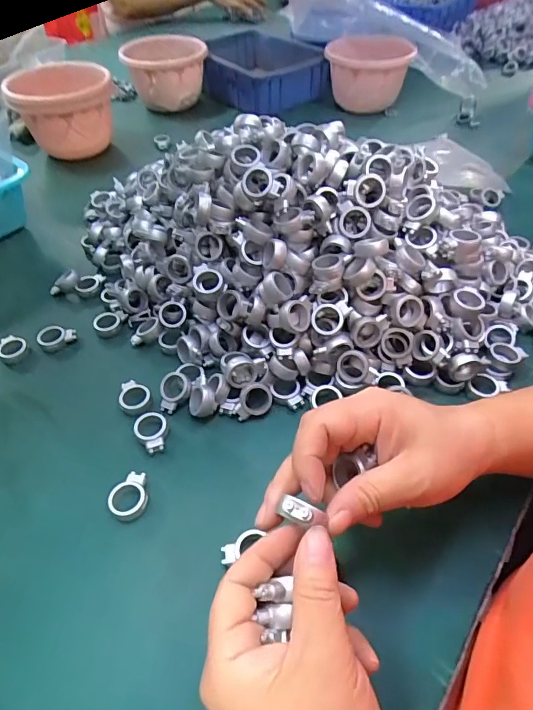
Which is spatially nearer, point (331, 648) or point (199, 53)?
point (331, 648)

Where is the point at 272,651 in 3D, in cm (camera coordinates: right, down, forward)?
(0.2, 12.3, 18.4)

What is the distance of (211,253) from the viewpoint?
0.408 metres

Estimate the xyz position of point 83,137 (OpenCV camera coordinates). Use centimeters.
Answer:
(-27.5, -32.6, 66.6)

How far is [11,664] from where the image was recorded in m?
0.255

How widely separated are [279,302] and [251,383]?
70 mm

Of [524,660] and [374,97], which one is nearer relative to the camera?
[524,660]

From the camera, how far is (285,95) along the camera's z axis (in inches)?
32.07

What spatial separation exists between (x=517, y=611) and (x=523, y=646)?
0.079ft

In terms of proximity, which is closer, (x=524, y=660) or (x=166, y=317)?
(x=524, y=660)

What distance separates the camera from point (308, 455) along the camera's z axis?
0.227 m

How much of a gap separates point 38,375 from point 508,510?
39.8 cm

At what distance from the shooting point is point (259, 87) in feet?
2.601

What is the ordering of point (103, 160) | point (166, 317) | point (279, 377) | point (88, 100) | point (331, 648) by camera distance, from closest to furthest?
1. point (331, 648)
2. point (279, 377)
3. point (166, 317)
4. point (88, 100)
5. point (103, 160)

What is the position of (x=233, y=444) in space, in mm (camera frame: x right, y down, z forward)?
(-26, 71, 349)

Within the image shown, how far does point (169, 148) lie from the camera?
0.724 m

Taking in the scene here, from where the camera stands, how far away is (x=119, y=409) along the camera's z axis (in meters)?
0.369

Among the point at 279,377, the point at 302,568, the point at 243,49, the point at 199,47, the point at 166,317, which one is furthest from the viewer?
the point at 243,49

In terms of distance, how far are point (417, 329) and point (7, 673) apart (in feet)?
1.171

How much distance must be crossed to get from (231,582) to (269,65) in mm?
1079

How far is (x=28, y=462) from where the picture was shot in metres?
0.350

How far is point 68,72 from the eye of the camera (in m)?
0.709

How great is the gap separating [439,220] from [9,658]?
16.61 inches
